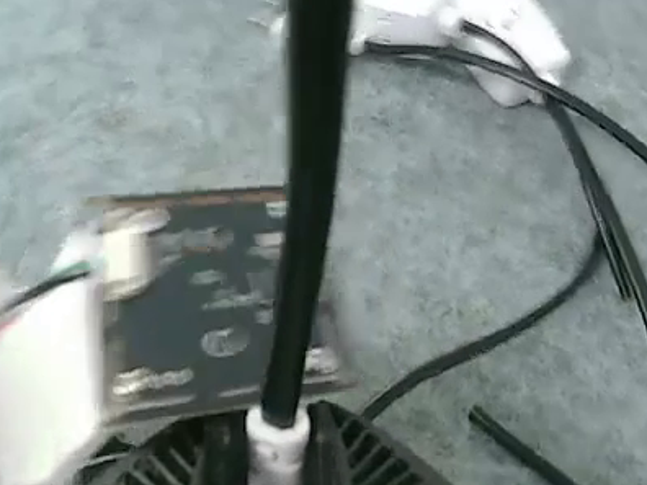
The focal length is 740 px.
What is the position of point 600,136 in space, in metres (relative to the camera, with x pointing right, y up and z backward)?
(0.106, 0.041, -0.289)

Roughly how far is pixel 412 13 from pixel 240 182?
9.6 cm

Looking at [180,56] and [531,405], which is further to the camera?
[180,56]

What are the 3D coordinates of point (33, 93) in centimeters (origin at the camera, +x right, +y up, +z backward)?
(-12.4, 6.3, -31.7)

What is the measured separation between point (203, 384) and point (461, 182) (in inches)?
7.43

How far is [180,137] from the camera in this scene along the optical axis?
299 millimetres

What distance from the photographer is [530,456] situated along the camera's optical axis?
0.750ft

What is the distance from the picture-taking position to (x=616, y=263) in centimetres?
26.1

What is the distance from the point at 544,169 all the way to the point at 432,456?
11.8 centimetres

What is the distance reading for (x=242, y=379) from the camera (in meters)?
0.112

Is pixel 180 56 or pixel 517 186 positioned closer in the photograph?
pixel 517 186

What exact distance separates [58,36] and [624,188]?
9.70 inches

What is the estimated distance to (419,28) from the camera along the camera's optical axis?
30.3 centimetres

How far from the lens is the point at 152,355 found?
11.8cm

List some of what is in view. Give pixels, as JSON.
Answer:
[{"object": "black cord", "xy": [316, 126]}]

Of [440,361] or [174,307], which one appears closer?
[174,307]

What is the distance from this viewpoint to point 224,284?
125mm

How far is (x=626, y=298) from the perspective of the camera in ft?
0.836
